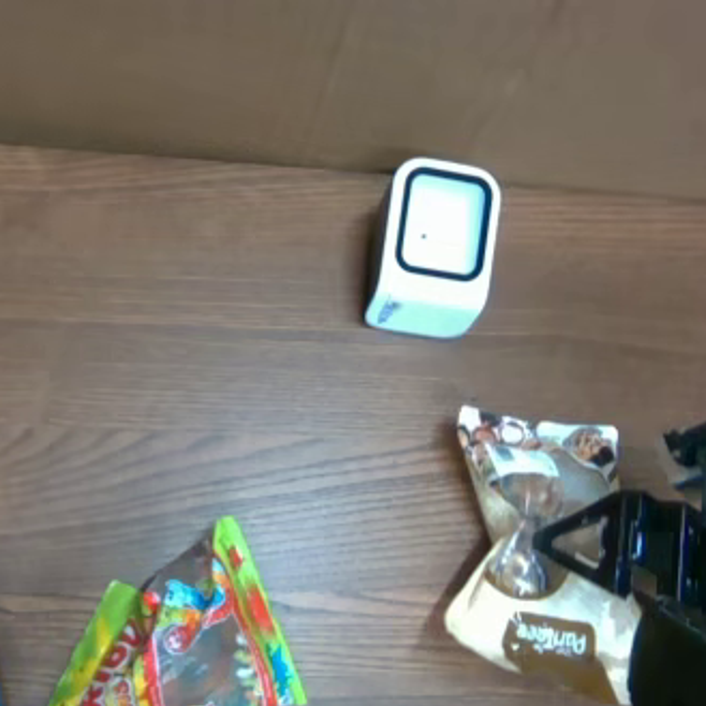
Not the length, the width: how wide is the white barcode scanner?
9.4 cm
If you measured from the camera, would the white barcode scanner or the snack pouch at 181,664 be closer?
the snack pouch
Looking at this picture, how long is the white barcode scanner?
13.8 cm
